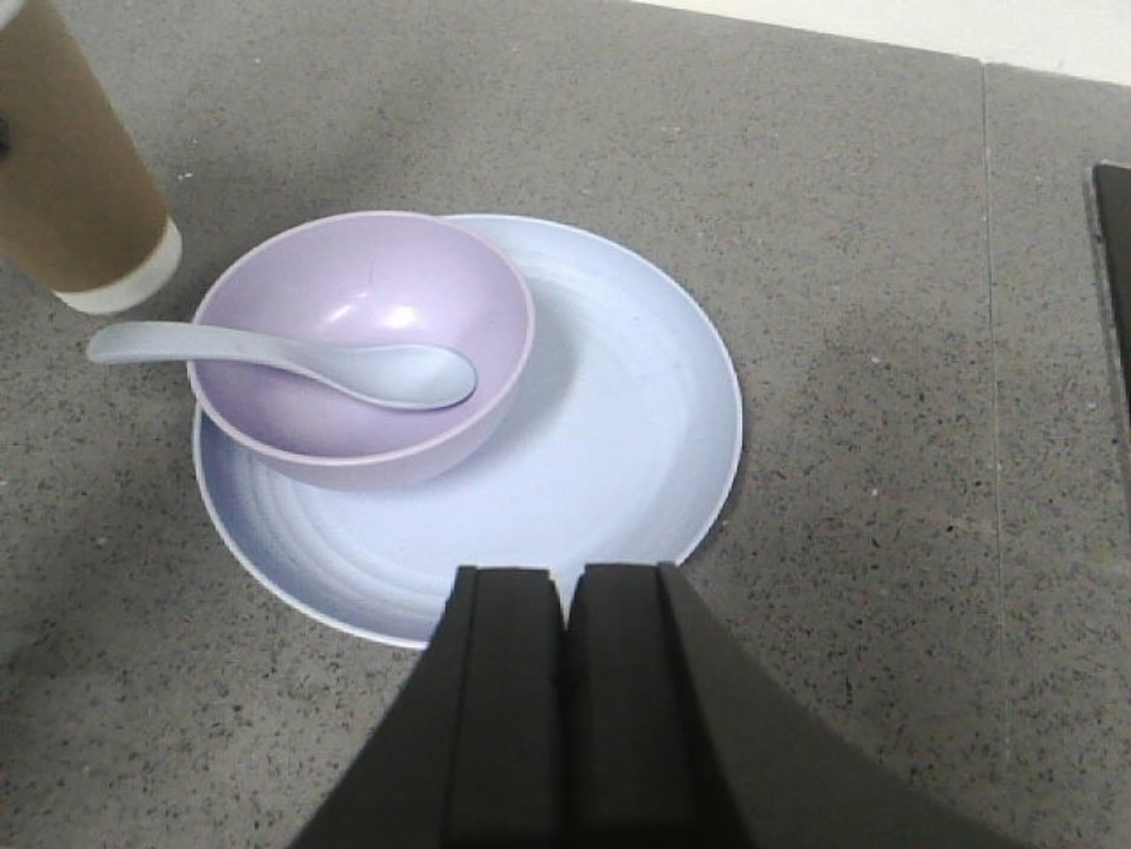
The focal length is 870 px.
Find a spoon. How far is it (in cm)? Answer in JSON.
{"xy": [391, 375], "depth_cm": 38.7}
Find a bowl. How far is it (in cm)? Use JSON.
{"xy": [356, 278], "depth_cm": 39.5}
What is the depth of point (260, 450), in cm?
30.5
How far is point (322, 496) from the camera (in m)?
0.359
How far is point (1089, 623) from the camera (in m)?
0.344
